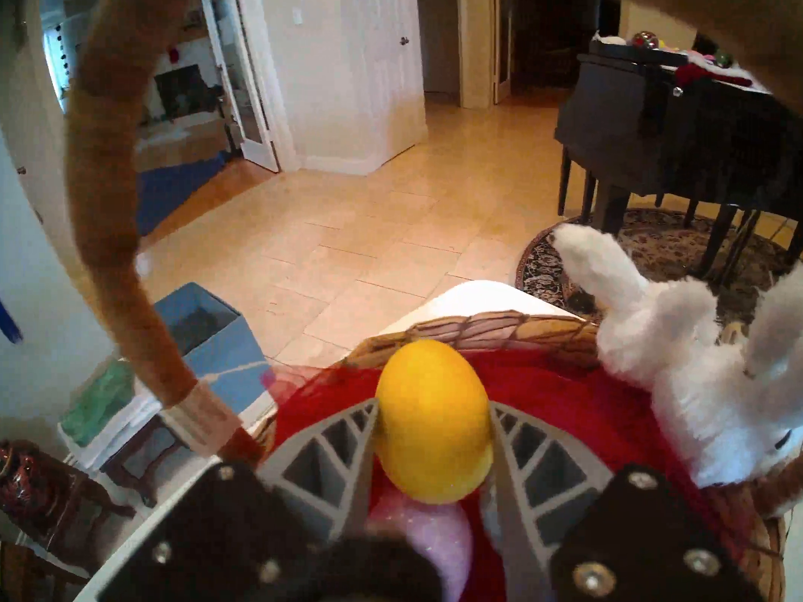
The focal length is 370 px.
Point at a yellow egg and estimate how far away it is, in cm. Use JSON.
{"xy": [435, 450], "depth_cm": 11.4}
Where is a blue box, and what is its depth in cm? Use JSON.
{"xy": [214, 339], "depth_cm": 105.2}
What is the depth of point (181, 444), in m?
1.091
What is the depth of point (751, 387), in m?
0.105
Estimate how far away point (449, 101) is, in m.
4.359
